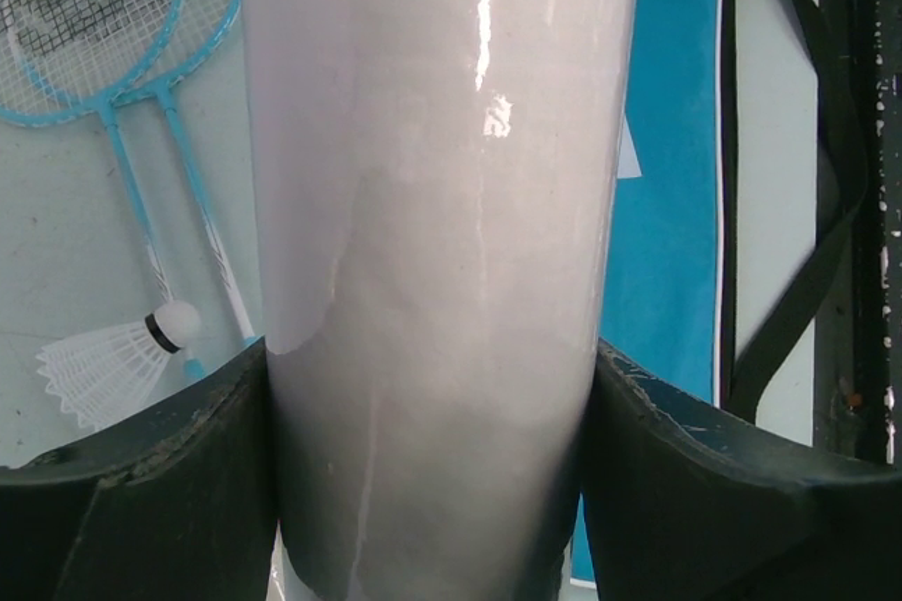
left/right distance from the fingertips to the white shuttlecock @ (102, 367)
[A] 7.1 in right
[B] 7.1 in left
[B]
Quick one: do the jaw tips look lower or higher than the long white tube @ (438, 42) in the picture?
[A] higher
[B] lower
[B]
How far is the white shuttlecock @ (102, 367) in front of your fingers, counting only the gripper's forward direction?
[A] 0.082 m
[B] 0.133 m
[A]
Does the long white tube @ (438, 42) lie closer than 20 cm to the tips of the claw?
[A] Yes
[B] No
[A]
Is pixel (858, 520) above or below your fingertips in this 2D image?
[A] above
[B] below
[B]
